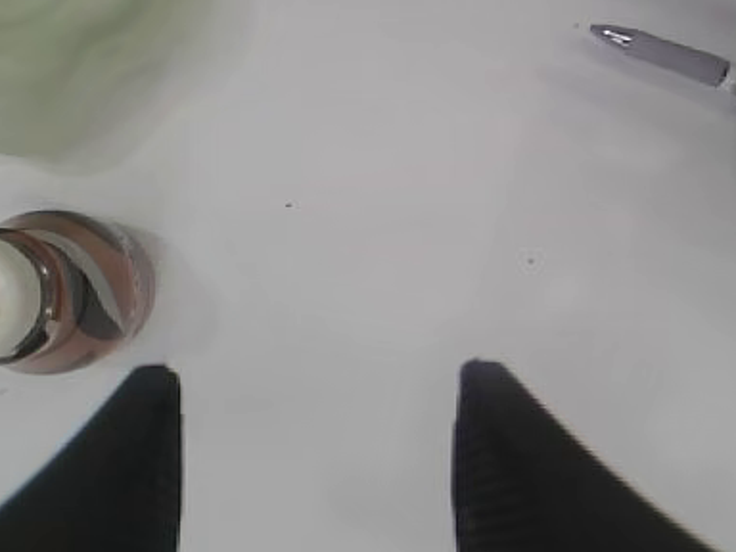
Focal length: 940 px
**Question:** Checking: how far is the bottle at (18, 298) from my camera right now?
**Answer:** 23.9 cm from the camera.

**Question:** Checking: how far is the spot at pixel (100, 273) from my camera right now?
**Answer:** 30.2 cm from the camera.

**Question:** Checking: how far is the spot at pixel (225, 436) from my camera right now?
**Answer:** 40.1 cm from the camera.

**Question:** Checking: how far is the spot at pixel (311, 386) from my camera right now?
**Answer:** 40.4 cm from the camera.

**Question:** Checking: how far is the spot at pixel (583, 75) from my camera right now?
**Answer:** 41.4 cm from the camera.

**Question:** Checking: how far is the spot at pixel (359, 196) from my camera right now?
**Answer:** 40.5 cm from the camera.

